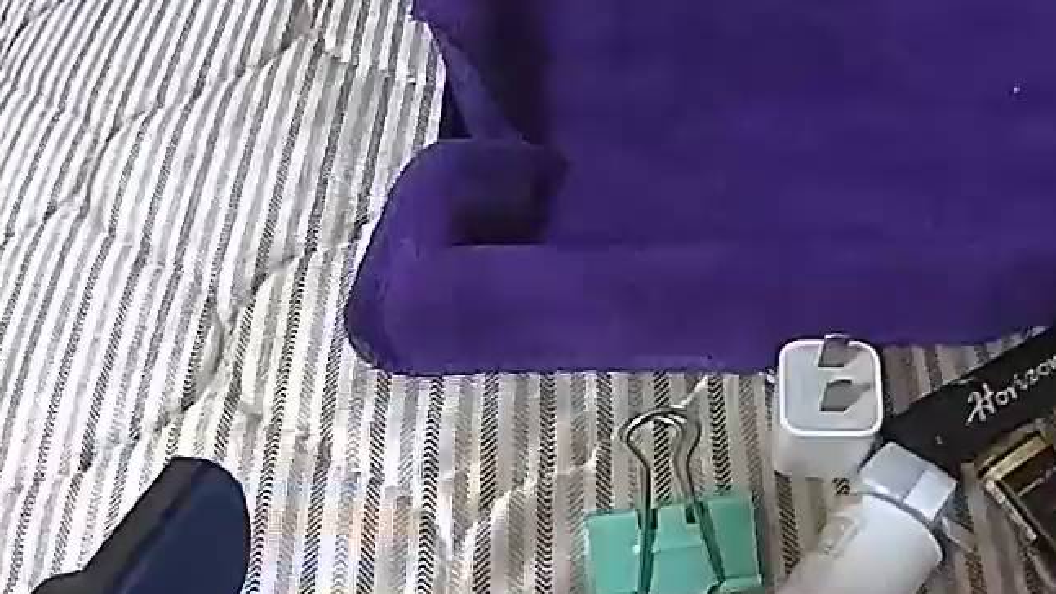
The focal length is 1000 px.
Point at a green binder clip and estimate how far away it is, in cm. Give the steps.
Location: (665, 554)
Endpoints: (591, 514), (749, 499)
Size in pixels = √((749 − 591)² + (514 − 499)²) = 159 px
Physical size ≈ 3.9 cm
Depth = focal length × physical size / size in pixels = 1000 × 3.9 / 159 = 24.5 cm
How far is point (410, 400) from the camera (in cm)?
27.1
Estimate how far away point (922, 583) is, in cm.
21.8
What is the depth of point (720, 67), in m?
0.352
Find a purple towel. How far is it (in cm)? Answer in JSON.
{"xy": [754, 97], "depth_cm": 34.3}
